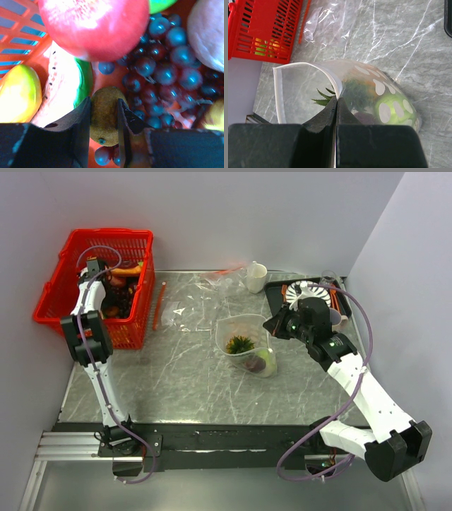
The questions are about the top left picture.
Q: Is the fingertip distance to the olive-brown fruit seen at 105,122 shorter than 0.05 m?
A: yes
